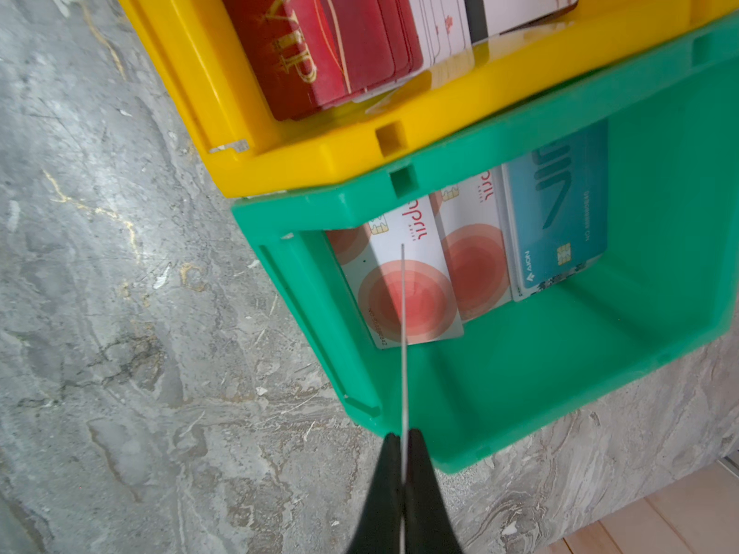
Input: how long the red circle @ [473, 245] in real life
1. 0.086 m
2. 0.018 m
3. 0.030 m
4. 0.051 m
Output: 4.
Input: For my lab report, what is the width of the red circle @ [473, 245]?
1. 0.033 m
2. 0.068 m
3. 0.016 m
Output: 1.
Input: Seen from the camera, which is farther off, the green bin or the red circle @ [473, 245]?
1. the green bin
2. the red circle
Output: 2.
Input: What's the length of the vector from the green bin @ [688, 100] to the red circle @ [473, 245]?
1. 0.096 m
2. 0.145 m
Output: 1.
